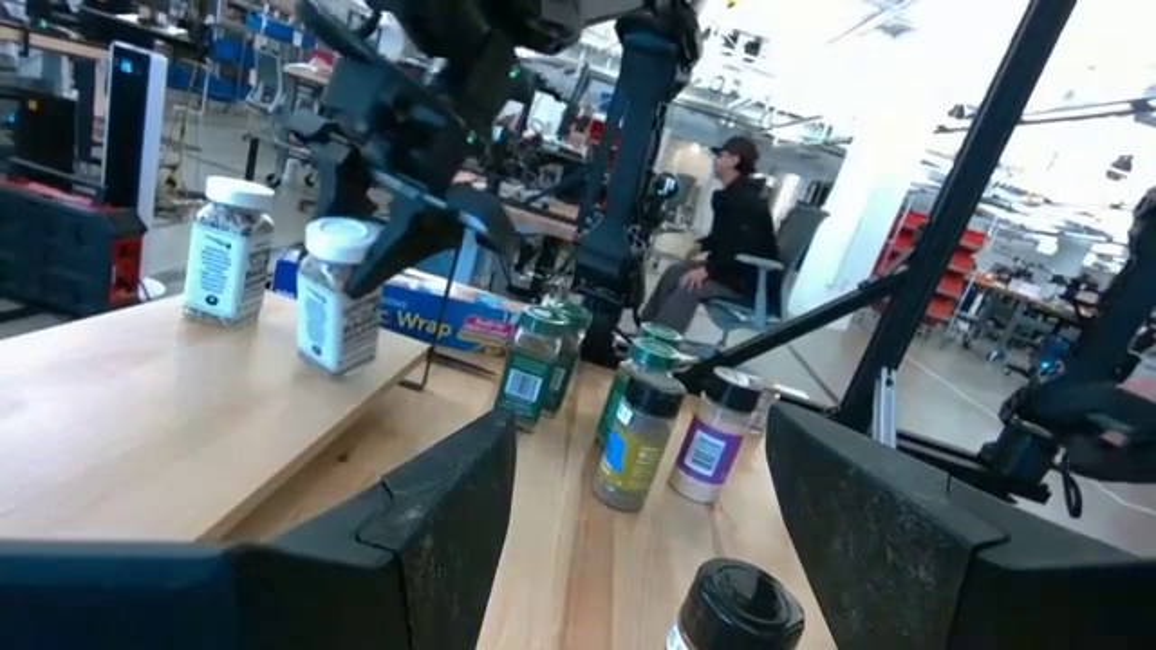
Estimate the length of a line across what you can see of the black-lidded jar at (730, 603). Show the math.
True size: about 4.6 cm
Opposite edges: (683, 603), (799, 603)
Size in the image = 799 - 683 = 116 px
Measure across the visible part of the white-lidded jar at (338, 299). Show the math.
True size: about 11.4 cm
Opposite edges: (338, 217), (338, 374)
Size in the image = 374 - 217 = 157 px
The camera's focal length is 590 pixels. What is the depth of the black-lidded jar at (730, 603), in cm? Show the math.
Distance = focal length * true size / size in the image = 590 * 4.6 / 116 = 23.4 cm
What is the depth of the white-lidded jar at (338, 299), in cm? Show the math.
Distance = focal length * true size / size in the image = 590 * 11.4 / 157 = 42.8 cm
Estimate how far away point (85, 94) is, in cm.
283.3
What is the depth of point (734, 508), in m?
0.506
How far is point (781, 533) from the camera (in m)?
0.490
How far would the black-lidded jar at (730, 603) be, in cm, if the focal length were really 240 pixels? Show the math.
Distance = focal length * true size / size in the image = 240 * 4.6 / 116 = 9.5 cm
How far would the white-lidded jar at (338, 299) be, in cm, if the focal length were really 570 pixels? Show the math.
Distance = focal length * true size / size in the image = 570 * 11.4 / 157 = 41.4 cm
